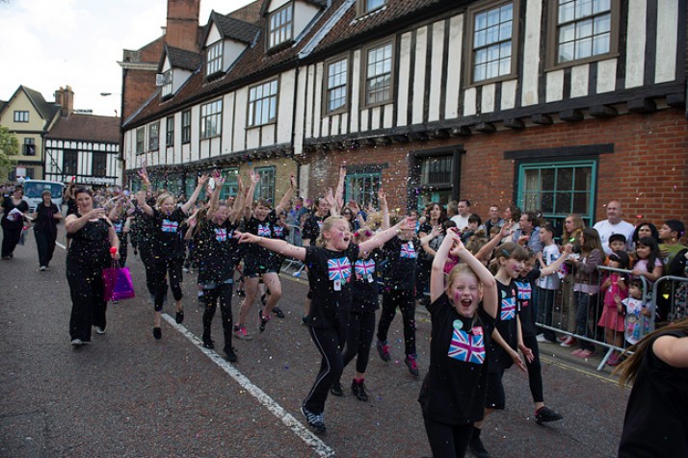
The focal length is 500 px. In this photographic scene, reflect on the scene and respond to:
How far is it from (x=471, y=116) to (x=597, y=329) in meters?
5.78

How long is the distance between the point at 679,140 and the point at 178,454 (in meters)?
8.51

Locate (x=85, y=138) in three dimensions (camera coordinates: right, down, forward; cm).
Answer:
(-2856, -1005, 5562)

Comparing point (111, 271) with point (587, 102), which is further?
point (587, 102)

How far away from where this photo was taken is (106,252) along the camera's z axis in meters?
6.36

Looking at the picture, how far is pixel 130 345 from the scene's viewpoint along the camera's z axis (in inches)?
246

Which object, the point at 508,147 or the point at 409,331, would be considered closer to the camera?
the point at 409,331

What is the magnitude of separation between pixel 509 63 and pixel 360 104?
4647 mm

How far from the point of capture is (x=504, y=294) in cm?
396

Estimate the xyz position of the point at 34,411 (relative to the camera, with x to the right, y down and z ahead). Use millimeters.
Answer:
(-2620, 1544, 4262)

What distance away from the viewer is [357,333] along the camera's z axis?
4730mm

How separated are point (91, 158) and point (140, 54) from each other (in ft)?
71.8

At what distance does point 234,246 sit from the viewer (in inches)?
272

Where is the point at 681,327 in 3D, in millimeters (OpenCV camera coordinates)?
(1376, 402, 2053)

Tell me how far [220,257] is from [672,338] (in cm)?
492

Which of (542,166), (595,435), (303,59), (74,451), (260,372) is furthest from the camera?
(303,59)

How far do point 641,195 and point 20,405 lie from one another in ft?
29.9

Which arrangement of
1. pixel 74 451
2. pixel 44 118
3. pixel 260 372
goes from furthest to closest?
pixel 44 118 → pixel 260 372 → pixel 74 451

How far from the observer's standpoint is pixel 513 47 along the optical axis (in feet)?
34.0

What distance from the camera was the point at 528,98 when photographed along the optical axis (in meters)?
10.1

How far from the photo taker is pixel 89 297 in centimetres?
614

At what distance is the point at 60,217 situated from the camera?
11.9 meters

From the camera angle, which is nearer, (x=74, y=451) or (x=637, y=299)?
(x=74, y=451)
